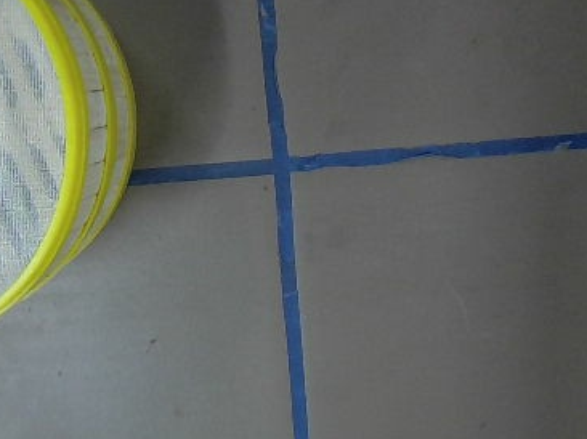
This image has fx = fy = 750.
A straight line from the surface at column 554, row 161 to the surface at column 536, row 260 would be 6.4 centimetres long.
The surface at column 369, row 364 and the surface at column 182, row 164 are 18.0 centimetres apart.
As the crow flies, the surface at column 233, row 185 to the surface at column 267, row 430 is 16.9 centimetres.
